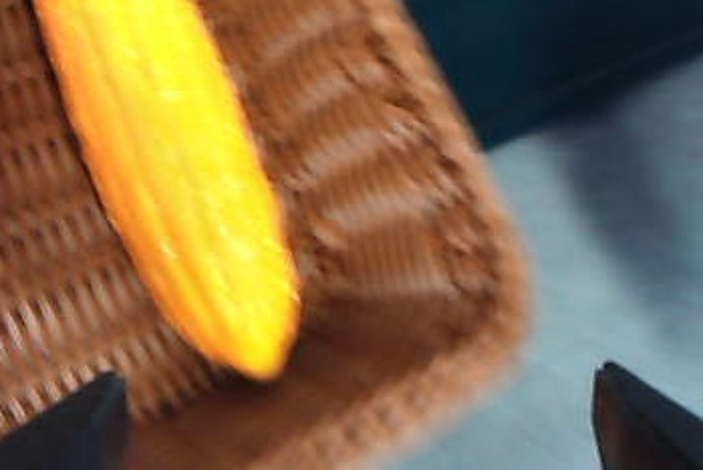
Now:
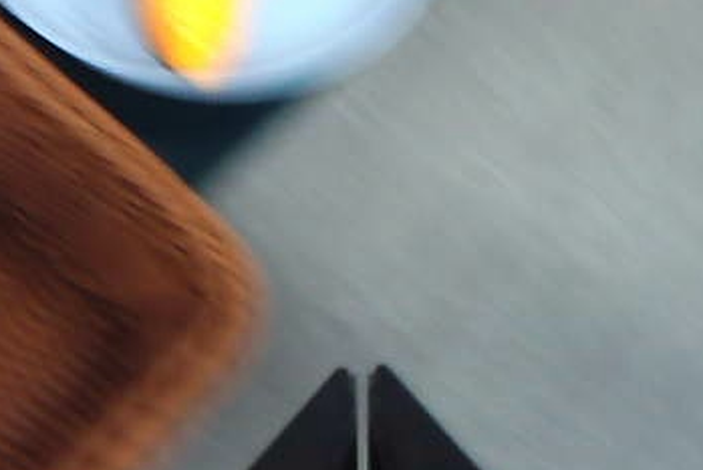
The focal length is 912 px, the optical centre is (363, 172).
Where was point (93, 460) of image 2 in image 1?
[358, 433]
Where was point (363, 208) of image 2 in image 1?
[572, 264]
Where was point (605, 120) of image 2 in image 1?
out of view
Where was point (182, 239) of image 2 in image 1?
[485, 238]
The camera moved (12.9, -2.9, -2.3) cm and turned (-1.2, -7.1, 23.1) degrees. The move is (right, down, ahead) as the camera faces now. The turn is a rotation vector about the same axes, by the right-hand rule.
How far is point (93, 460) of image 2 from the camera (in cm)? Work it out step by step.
Match in image 1: (358, 433)
Lens distortion: small
With the camera's turn undone = (358, 433) rotated by (1.2, 7.1, -23.1) degrees = (569, 375)
Disparity in x = 569 − 93 = 476 px
Pixels from centre = 569 − 363 = 206 px
Depth = (focal length × move right − pixels from centre × move ahead) ÷ disparity = (912 × 12.9 − 206 × (-2.3)) ÷ 476 = (11764.8 − (-473.8)) ÷ 476 = 12238.6 ÷ 476 = 25.7 cm
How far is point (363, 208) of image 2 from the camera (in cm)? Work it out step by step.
Match in image 1: (572, 264)
Lens distortion: small
With the camera's turn undone = (572, 264) rotated by (1.2, 7.1, -23.1) degrees = (708, 133)
Disparity in x = 708 − 363 = 345 px
Pixels from centre = 708 − 363 = 345 px
Depth = (focal length × move right − pixels from centre × move ahead) ÷ disparity = (912 × 12.9 − 345 × (-2.3)) ÷ 345 = (11764.8 − (-793.5)) ÷ 345 = 12558.3 ÷ 345 = 36.4 cm
